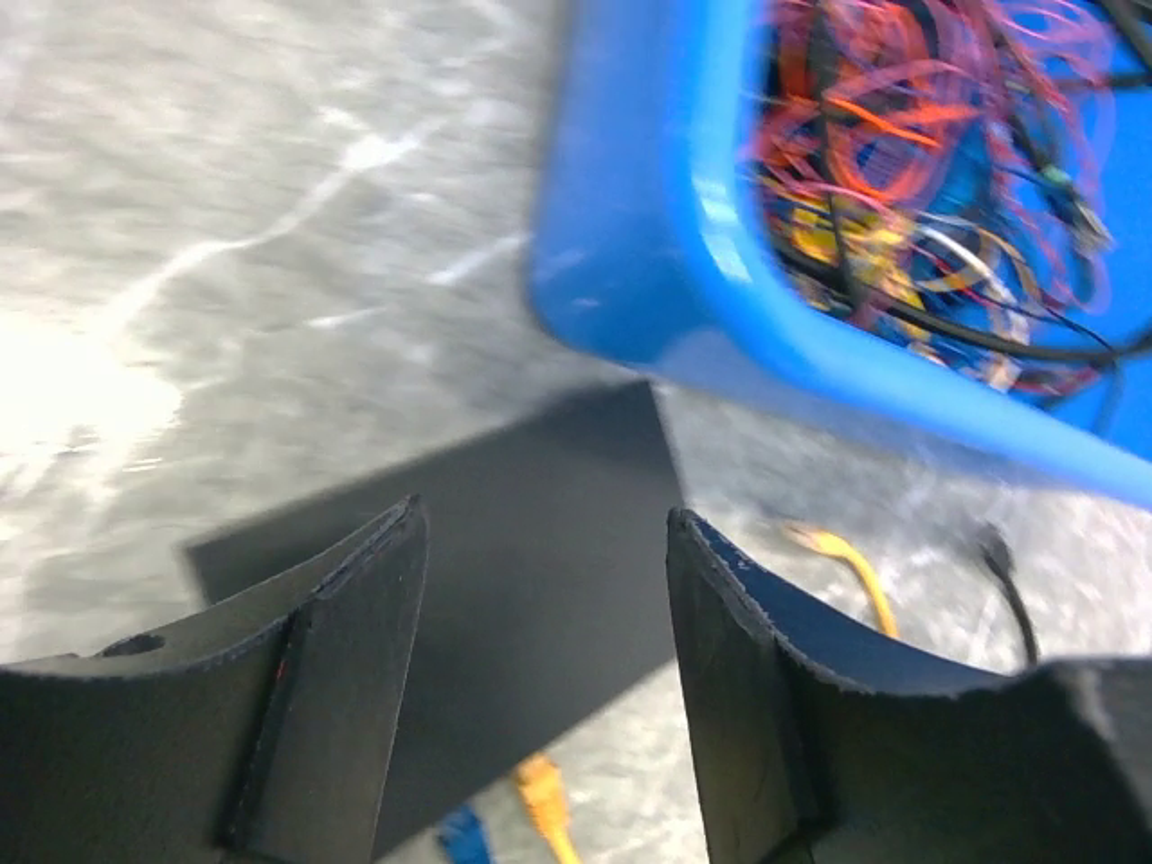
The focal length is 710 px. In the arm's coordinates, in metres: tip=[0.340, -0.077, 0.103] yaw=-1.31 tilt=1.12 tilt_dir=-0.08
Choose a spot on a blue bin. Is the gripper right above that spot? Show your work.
Blue bin: at (657, 278)
Spot straight below the gripper: (391, 521)
Error right in the image ≈ 0.029 m
Error up in the image ≈ 0.058 m
Image right, in the arm's axes = (cos(yaw), sin(yaw)) = (cos(-1.31), sin(-1.31)) = (0.258, -0.966)
Image up, in the arm's axes = (-sin(yaw), cos(yaw)) = (0.966, 0.258)
Move = error right × image right + error up × image up = 0.029 × (0.258, -0.966) + 0.058 × (0.966, 0.258) = (0.064, -0.013) m
Target = tip + move = (0.340, -0.077) + (0.064, -0.013) = (0.404, -0.090) m
Length of the move = √(0.064² + (-0.013)²) = 0.065 m
Lined up (within 0.02 m)? 0.065 ≥ 0.02, so no
